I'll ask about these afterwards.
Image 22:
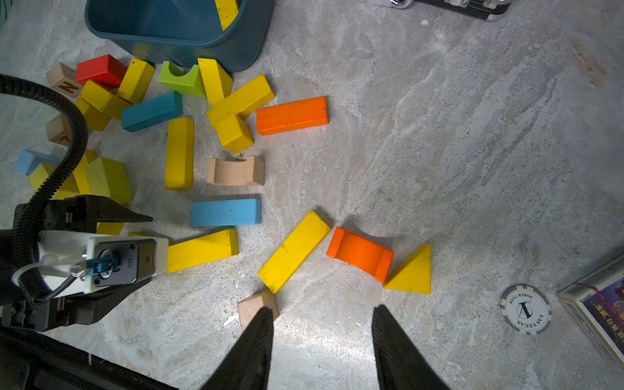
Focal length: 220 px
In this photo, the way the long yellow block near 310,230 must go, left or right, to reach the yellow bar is left.
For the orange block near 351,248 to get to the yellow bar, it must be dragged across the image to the left.
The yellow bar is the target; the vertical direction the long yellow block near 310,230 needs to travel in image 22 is up.
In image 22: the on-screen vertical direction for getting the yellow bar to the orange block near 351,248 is down
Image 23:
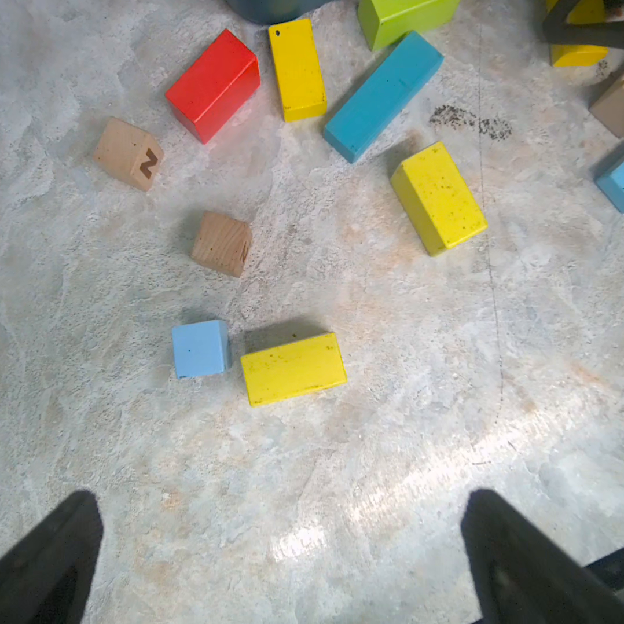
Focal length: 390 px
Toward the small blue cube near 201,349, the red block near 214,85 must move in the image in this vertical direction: down.
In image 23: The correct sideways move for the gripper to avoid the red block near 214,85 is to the right.
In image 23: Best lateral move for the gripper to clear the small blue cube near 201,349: right.
